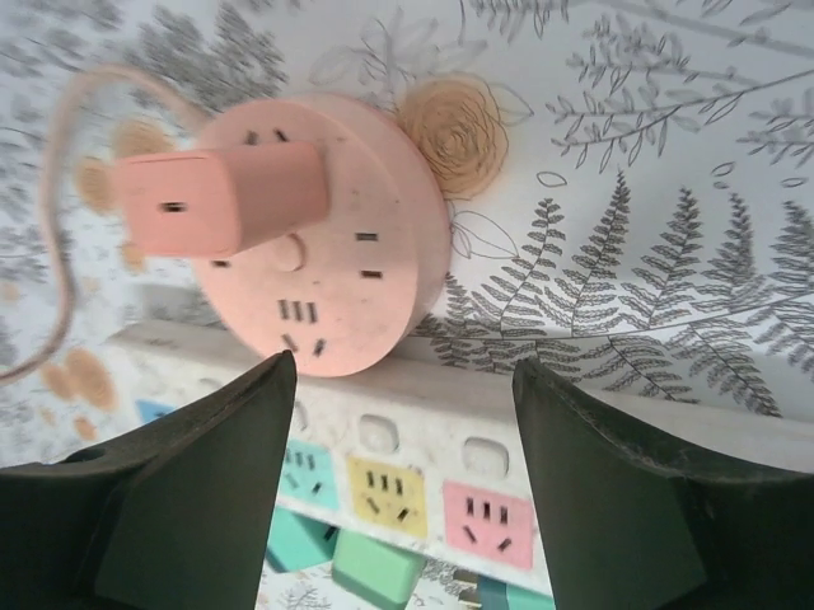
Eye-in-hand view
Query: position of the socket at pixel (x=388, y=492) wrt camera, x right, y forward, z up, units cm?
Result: (-0.8, 20.0, -7.6)
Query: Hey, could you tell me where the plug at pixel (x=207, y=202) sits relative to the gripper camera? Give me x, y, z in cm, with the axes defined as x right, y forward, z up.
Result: (-5.0, 12.5, 2.5)
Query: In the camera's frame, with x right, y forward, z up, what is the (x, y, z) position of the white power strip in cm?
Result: (1.0, 17.5, -4.2)
